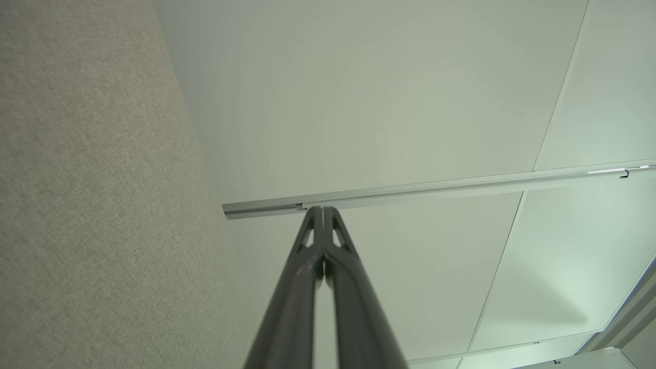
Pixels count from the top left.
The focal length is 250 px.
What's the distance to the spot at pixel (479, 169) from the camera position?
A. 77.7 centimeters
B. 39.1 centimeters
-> A
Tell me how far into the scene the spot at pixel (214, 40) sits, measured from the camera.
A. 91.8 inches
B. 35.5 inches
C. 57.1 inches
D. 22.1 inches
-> D
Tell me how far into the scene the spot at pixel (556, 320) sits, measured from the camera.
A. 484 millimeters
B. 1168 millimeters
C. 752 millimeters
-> B
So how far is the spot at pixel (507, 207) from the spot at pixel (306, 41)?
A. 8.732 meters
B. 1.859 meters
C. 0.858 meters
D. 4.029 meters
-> C
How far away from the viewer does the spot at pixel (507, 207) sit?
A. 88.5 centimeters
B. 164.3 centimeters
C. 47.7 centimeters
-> A
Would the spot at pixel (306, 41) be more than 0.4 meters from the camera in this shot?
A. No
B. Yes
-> B
